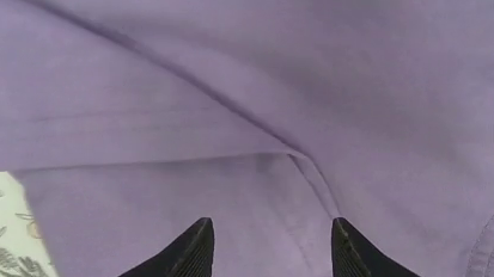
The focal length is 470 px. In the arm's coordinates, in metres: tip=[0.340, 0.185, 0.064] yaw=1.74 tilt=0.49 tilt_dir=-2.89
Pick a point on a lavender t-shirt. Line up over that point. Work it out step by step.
Lavender t-shirt: at (414, 57)
Spot straight below the gripper: (277, 170)
Offset right in the image ≈ 0.051 m
Offset up in the image ≈ 0.047 m
Image right, in the arm's axes = (cos(yaw), sin(yaw)) = (cos(1.74), sin(1.74)) = (-0.168, 0.986)
Image up, in the arm's axes = (-sin(yaw), cos(yaw)) = (-0.986, -0.168)
Move = offset right × image right + offset up × image up = 0.051 × (-0.168, 0.986) + 0.047 × (-0.986, -0.168) = (-0.055, 0.042) m
Goal = tip + move = (0.340, 0.185) + (-0.055, 0.042) = (0.285, 0.227) m
Distance to move = √((-0.055)² + 0.042²) = 0.069 m
Already lined up (within 0.02 m)? 0.069 ≥ 0.02, so no
